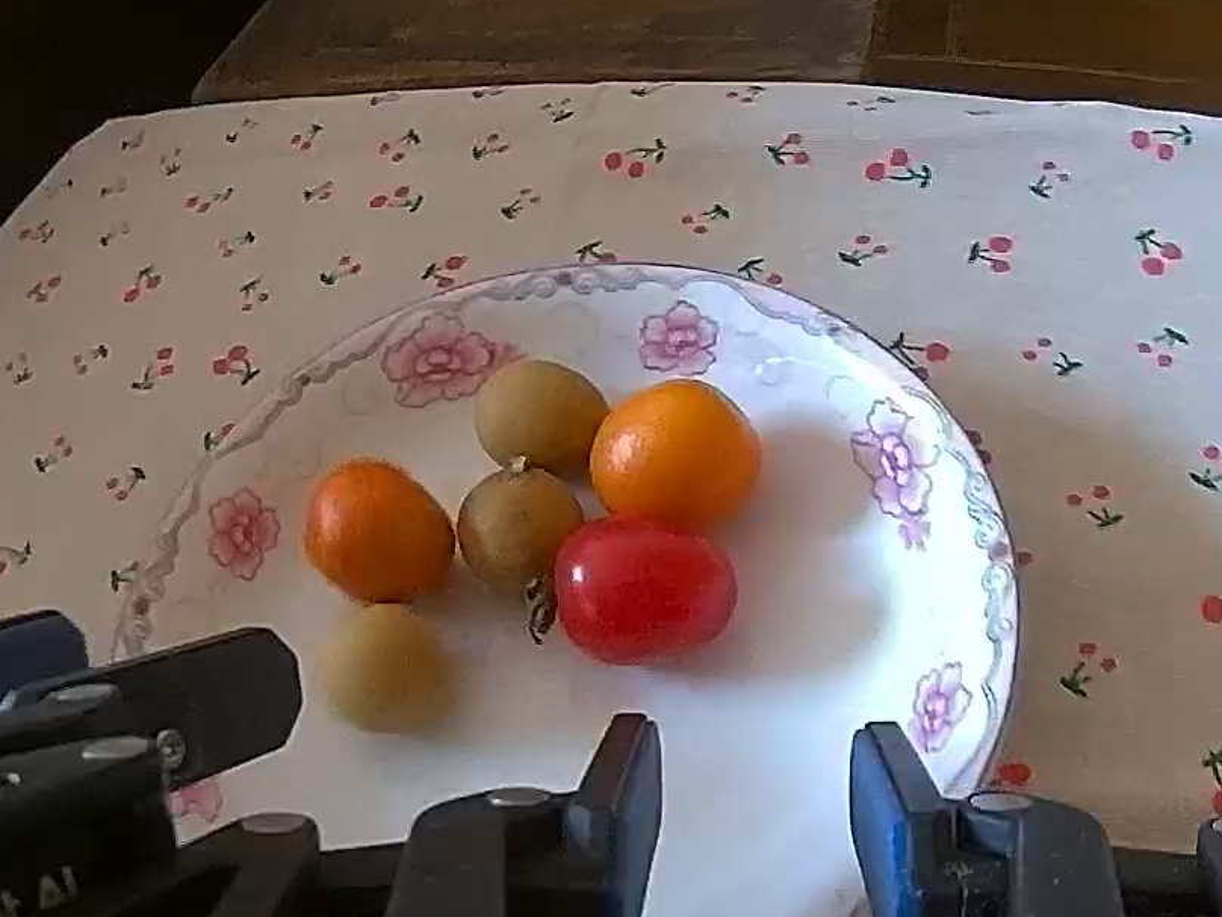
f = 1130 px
Zoomed in at the top of this image and scrolling down, which of the small yellow-brown fruit near (x=389, y=672) or the orange near (x=675, y=453) comes into view first? -> the orange
Would pulling the small yellow-brown fruit near (x=389, y=672) toward the orange near (x=675, y=453) mean dragging it to the left in the image? -> no
With the origin at the red tomato near (x=642, y=590) and x increasing to the right in the image, is the small yellow-brown fruit near (x=389, y=672)'s x coordinate positive or negative? -> negative
